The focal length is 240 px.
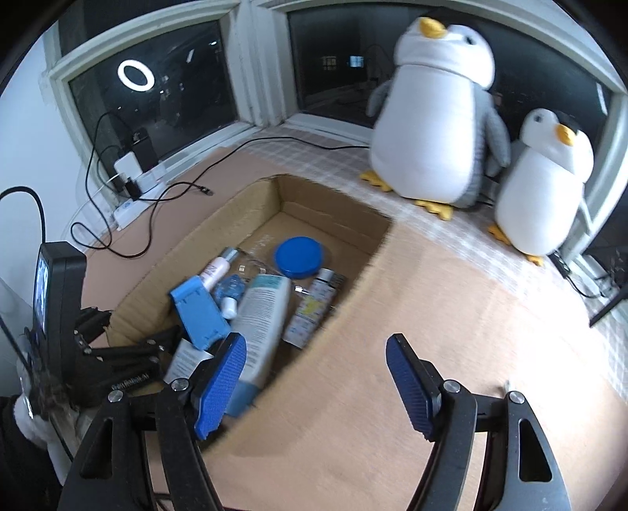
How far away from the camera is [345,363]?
0.661ft

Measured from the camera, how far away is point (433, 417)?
6.1 cm

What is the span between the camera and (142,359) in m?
0.143

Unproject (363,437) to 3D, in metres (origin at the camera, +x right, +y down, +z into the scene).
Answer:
(0.039, 0.135, 0.163)

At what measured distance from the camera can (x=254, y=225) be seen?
0.289 metres

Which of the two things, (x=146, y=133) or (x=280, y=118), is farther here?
(x=280, y=118)

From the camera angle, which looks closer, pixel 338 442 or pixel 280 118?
pixel 338 442

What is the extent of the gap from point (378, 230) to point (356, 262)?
4.3 centimetres

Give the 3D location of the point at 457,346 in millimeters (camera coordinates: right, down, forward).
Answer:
(138, 71, 198)

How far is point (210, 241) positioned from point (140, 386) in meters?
0.166

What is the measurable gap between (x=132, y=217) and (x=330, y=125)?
0.453 m

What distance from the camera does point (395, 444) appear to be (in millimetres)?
156

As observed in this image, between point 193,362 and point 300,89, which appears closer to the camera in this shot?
point 193,362

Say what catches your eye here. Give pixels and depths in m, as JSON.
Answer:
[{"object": "blue round lid", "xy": [300, 255], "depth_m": 0.245}, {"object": "cardboard box", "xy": [251, 204], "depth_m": 0.272}, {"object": "blue phone stand", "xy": [200, 311], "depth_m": 0.205}]

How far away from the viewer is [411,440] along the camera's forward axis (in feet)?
0.510

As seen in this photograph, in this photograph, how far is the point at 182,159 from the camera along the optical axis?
43.9 centimetres

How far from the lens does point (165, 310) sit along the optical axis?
0.746 feet

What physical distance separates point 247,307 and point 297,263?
6.7 centimetres
